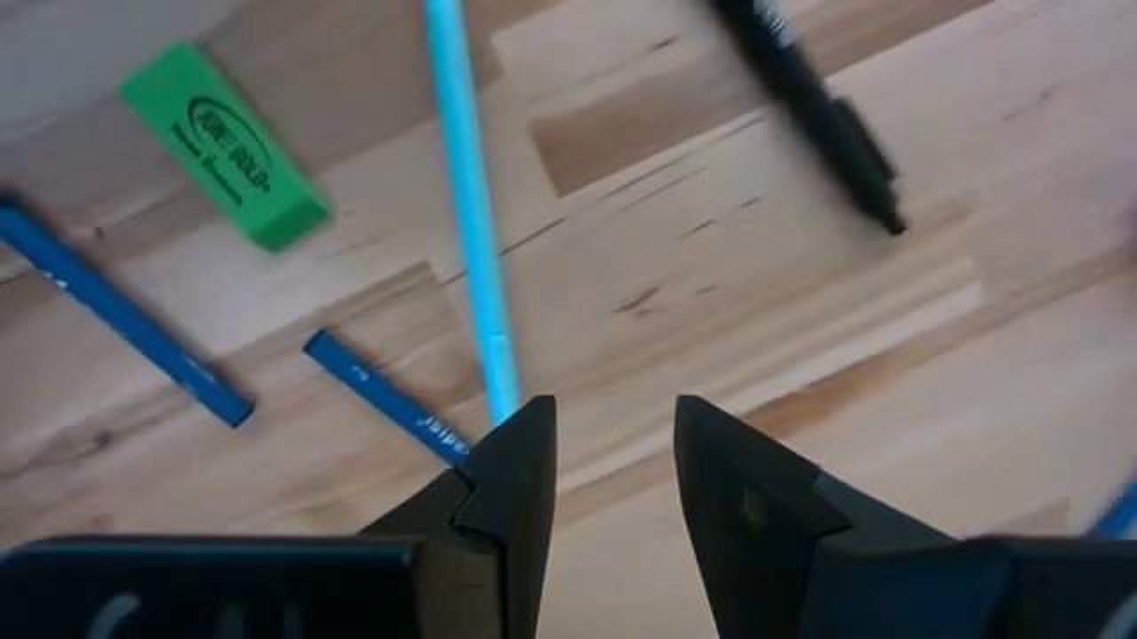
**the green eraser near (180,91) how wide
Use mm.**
21 mm

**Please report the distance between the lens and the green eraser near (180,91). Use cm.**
13.3 cm

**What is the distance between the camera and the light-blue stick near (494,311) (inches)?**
6.4 in

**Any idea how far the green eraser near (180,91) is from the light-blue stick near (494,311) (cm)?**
9.1 cm

